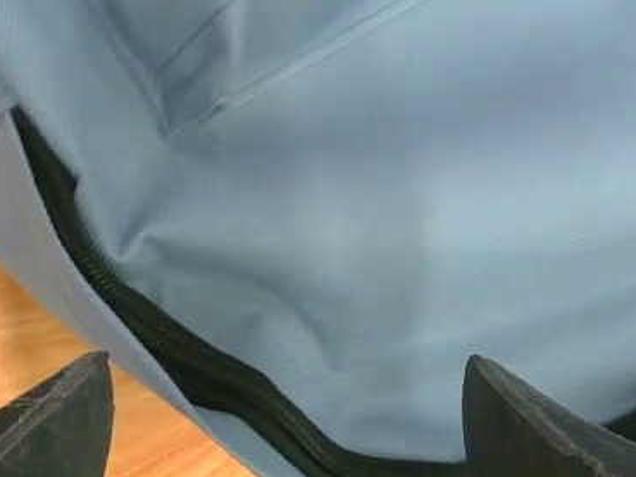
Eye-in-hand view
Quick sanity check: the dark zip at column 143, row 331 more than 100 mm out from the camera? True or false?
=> true
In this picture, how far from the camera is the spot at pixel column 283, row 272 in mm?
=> 208 mm
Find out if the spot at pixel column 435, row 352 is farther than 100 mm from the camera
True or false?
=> true
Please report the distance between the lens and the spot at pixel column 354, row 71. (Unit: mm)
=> 204 mm
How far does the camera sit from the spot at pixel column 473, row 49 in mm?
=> 218 mm
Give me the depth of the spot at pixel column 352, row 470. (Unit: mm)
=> 204 mm
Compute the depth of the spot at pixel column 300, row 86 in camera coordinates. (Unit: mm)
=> 199 mm
